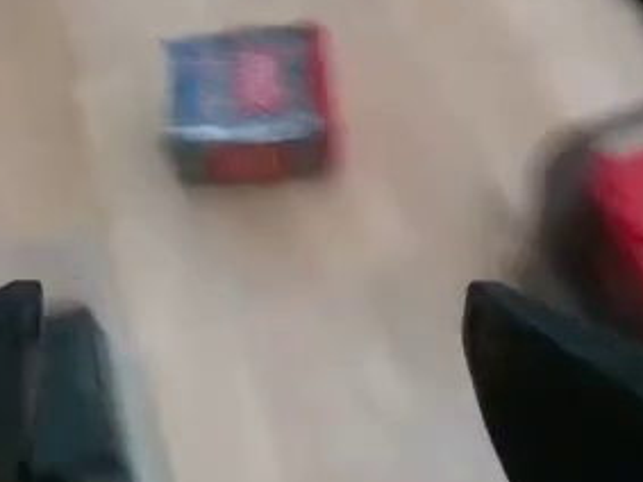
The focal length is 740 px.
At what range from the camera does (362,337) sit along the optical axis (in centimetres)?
34.5

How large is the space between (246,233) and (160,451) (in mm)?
110

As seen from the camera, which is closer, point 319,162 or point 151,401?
point 151,401

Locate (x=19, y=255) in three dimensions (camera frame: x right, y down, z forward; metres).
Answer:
(-0.156, 0.009, 0.362)

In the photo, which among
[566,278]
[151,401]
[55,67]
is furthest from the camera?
[55,67]

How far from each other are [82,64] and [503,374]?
0.367 meters

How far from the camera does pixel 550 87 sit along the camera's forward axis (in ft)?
1.293

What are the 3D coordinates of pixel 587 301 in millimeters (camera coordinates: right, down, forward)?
(99, 22, 306)

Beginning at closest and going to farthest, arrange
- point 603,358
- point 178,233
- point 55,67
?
point 603,358
point 178,233
point 55,67

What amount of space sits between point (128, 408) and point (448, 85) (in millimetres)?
229

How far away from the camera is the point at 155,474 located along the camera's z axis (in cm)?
32.2

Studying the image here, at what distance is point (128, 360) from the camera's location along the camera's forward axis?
13.44 inches

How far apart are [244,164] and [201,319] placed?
0.253ft

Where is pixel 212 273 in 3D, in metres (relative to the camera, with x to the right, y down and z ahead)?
(-0.054, 0.016, 0.357)

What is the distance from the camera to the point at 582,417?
87mm

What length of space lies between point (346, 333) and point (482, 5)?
200mm

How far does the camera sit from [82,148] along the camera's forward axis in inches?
15.22

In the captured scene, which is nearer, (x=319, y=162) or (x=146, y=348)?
(x=146, y=348)

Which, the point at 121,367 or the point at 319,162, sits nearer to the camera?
the point at 121,367

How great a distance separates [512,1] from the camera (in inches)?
16.39

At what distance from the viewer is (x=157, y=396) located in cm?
33.5

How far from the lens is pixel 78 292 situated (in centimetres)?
35.4

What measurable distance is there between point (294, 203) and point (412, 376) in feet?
0.325
